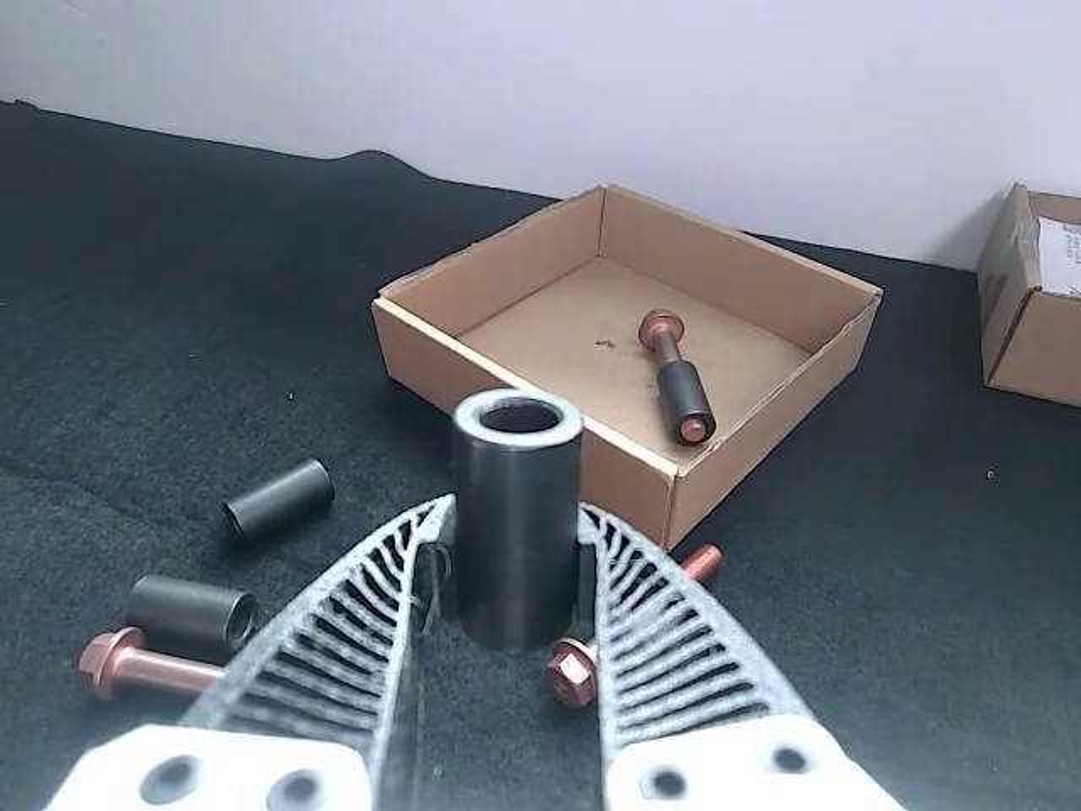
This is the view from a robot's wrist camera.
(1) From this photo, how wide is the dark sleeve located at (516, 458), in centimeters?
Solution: 1.9
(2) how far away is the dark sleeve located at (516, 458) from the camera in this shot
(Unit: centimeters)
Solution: 11.1
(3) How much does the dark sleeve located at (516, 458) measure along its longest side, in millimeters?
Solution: 42
